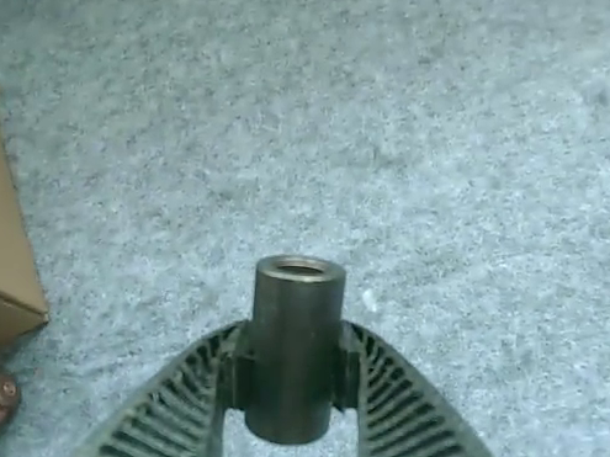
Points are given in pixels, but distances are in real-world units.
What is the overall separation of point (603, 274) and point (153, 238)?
0.18m

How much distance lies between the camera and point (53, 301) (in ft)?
0.78

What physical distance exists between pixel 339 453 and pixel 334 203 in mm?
97

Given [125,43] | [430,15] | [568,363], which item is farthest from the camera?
[125,43]

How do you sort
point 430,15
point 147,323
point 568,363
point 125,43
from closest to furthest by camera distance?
point 568,363 < point 147,323 < point 430,15 < point 125,43

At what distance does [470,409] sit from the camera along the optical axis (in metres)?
0.19

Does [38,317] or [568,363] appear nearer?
[568,363]

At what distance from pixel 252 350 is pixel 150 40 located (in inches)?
8.87

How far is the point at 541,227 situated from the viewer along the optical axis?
0.695ft

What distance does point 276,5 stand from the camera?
28.1 centimetres

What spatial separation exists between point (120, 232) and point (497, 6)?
20.0cm

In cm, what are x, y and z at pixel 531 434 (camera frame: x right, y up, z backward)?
(7.6, -6.9, -18.5)

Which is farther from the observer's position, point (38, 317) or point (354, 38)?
point (354, 38)

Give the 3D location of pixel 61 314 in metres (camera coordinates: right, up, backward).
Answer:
(-0.102, -0.036, -0.236)

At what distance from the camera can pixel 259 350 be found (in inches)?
4.24

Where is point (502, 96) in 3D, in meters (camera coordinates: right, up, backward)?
(0.085, 0.057, -0.237)

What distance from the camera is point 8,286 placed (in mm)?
217

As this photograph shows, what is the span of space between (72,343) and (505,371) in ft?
0.56

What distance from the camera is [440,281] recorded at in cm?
21.1

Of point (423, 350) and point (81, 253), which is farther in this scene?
point (81, 253)

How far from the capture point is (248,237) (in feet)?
0.77

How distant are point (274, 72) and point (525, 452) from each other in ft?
0.63

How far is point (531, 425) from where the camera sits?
0.19m
